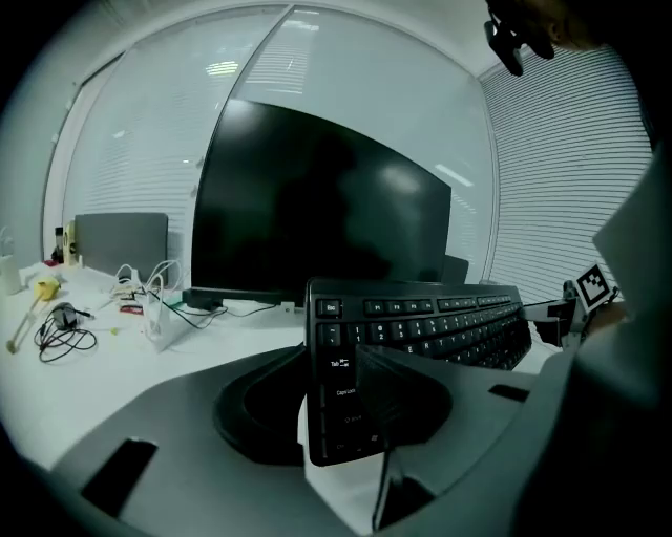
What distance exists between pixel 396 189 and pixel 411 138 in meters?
0.378

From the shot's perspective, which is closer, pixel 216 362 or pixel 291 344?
pixel 216 362

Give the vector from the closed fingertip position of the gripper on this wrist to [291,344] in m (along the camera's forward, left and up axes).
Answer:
(0.192, 0.099, -0.103)

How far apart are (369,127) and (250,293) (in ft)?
2.054

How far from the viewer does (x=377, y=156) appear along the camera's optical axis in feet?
0.964

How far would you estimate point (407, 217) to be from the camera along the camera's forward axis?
35.1cm

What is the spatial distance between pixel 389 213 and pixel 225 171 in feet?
1.059

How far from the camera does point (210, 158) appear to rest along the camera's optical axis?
0.185m

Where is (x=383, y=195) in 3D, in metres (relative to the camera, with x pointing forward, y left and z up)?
(0.315, -0.104, 0.159)

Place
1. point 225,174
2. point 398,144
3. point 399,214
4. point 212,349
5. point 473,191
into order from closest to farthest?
point 225,174 → point 212,349 → point 399,214 → point 398,144 → point 473,191

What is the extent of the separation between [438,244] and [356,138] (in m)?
0.355

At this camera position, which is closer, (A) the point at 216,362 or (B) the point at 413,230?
(A) the point at 216,362

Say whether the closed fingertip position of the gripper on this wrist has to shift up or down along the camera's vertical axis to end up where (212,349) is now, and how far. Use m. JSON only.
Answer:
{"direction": "down", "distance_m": 0.095}

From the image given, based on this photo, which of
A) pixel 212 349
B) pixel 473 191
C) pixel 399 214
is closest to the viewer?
pixel 212 349

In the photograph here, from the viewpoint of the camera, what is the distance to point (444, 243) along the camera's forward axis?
424mm

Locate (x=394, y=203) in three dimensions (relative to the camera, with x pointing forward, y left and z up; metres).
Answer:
(0.329, -0.132, 0.147)

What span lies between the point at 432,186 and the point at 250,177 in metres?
0.442

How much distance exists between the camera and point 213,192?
0.199 metres

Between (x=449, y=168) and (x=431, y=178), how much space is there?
32.5 cm

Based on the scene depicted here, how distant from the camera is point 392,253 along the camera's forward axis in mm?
348

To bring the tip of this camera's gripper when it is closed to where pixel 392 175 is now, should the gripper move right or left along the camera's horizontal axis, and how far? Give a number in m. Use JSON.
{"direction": "right", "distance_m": 0.120}

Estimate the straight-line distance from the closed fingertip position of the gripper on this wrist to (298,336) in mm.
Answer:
261

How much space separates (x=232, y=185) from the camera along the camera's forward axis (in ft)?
0.684

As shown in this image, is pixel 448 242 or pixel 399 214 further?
pixel 448 242

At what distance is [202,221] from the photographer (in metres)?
0.200

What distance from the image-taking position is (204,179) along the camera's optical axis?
7.43 inches

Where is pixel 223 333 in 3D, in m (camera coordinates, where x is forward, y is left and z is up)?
(0.282, 0.239, -0.137)
